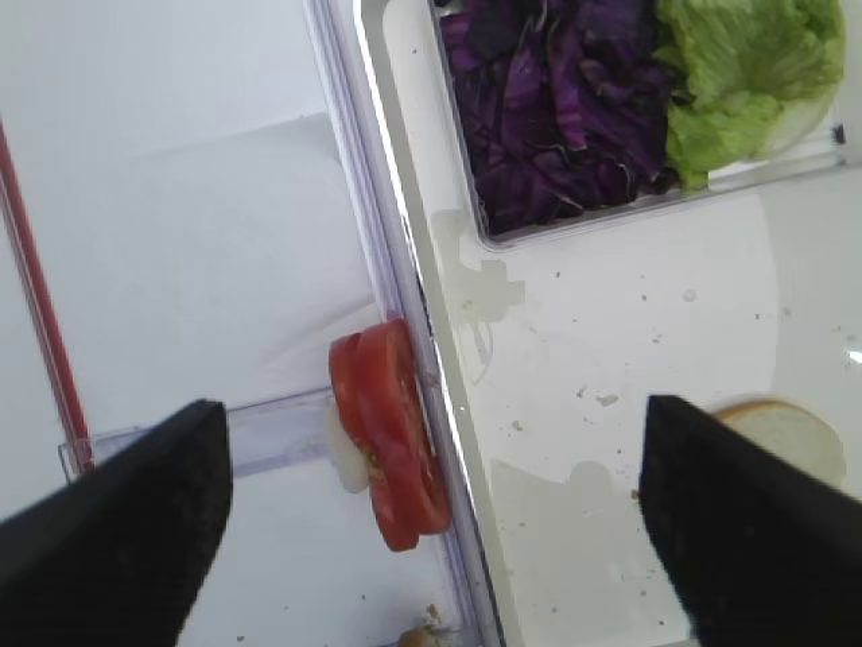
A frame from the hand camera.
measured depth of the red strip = 32 centimeters
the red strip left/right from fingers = 19 centimeters left
